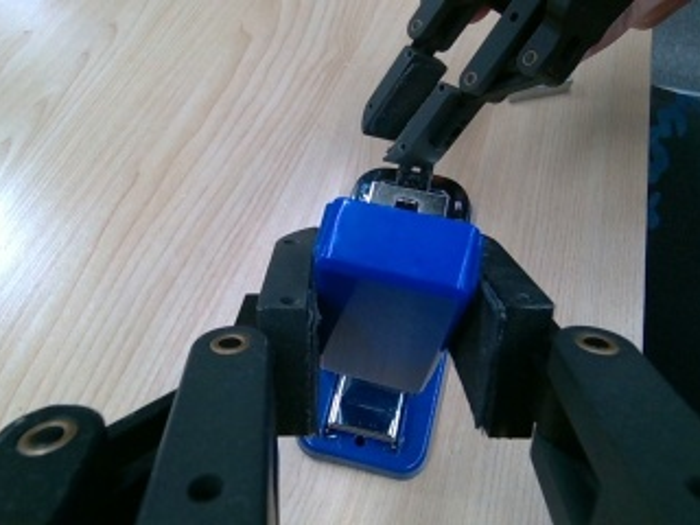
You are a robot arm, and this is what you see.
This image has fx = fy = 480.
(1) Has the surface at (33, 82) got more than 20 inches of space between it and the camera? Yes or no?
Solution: no
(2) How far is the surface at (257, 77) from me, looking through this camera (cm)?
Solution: Its depth is about 29.3 centimetres.
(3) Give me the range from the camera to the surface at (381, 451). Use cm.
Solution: Roughly 16.9 centimetres.
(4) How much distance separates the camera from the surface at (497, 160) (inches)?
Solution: Approximately 9.8 inches.
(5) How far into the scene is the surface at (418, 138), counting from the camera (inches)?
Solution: The depth is 7.6 inches.
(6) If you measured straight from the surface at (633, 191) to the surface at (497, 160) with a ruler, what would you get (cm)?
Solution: 6.6 centimetres or so.
